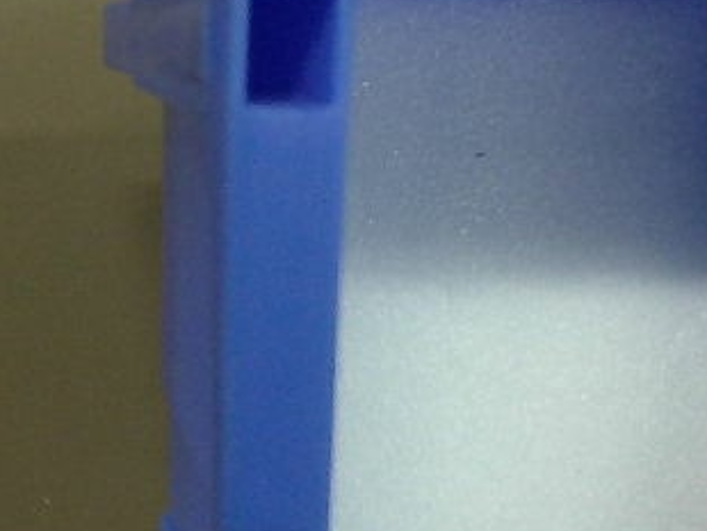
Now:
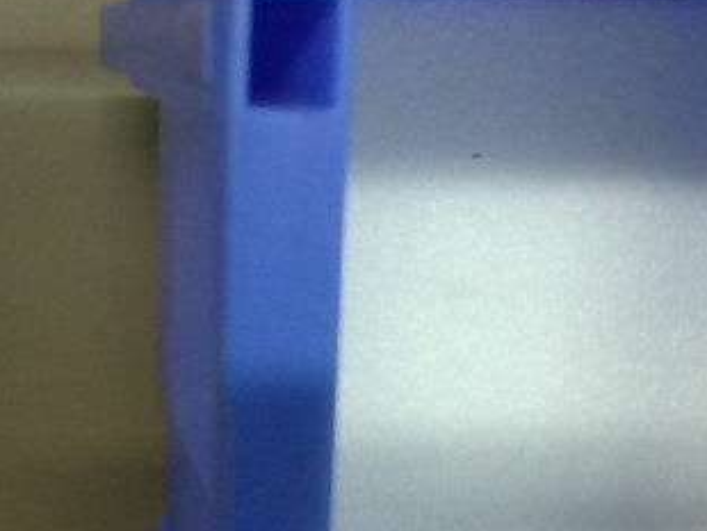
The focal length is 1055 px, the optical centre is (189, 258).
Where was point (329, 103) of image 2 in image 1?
moved
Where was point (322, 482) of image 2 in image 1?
moved
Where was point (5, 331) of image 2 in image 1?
out of view
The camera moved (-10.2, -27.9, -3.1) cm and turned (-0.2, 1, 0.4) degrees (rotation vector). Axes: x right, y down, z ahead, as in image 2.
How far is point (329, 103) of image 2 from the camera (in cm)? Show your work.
In image 1: it moved, so can't triangulate
Estimated depth ~ 10.3 cm
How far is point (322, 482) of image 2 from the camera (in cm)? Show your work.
In image 1: it moved, so can't triangulate
Estimated depth ~ 11.3 cm
